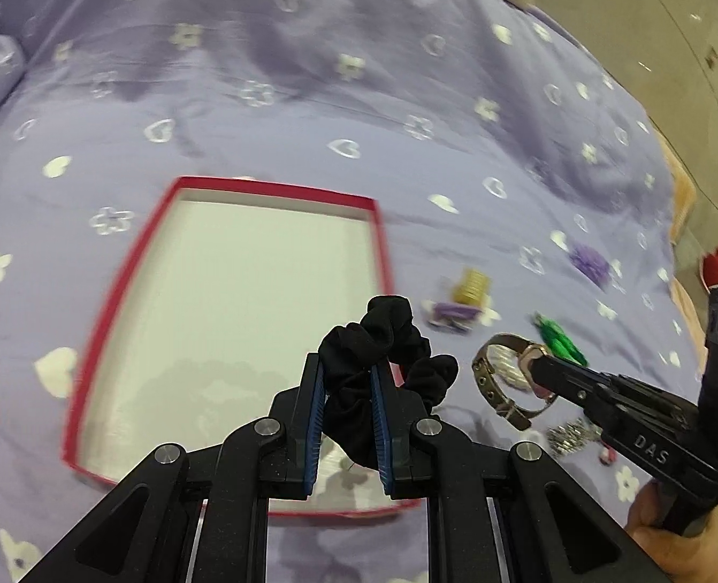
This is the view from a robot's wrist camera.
Distance of the spot at (65, 238) relative to the spot at (243, 264)? Use m. Roughly is fine. Reply in plain English.
The straight-line distance between the spot at (243, 264) and the spot at (65, 238) is 0.18 m.
Let me know the depth of the spot at (139, 182). Use m. Roughly is fine. Reply in plain English.
Measured from the camera, the spot at (139, 182) is 0.28 m away.
Tell me if the spot at (124, 122) is nearer to the camera than 0.6 m. Yes or no?
yes
